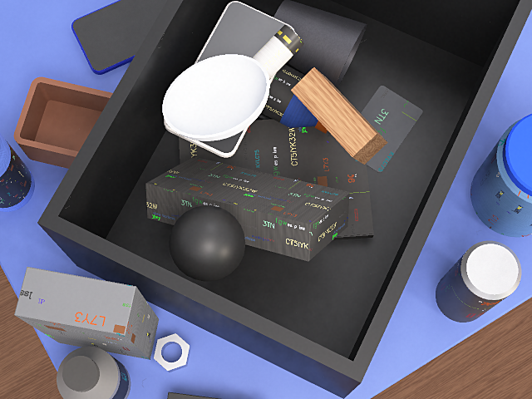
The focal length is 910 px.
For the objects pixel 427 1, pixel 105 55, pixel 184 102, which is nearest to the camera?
pixel 184 102

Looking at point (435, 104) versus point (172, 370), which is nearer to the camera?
point (172, 370)

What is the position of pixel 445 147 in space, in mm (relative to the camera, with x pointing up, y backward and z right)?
(55, -966, 189)

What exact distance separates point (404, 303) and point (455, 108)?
0.721ft

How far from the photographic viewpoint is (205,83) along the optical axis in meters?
0.866

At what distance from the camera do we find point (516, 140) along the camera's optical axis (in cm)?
82.4

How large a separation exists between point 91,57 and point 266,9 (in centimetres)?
19.9

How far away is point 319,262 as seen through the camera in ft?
3.054

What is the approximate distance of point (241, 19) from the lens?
894 mm

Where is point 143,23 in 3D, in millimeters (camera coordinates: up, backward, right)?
(193, -1002, -134)

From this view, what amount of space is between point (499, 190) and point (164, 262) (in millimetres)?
338

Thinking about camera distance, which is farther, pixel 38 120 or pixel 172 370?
pixel 38 120

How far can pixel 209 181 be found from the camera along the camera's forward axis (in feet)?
2.834

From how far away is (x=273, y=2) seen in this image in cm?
101.5

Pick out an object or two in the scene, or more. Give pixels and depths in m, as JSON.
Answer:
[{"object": "battery", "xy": [278, 50], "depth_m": 0.851}, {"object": "box", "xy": [88, 312], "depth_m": 0.746}]

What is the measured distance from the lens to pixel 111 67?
0.988m

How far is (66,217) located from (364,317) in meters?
0.314

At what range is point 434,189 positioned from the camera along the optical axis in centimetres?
77.8
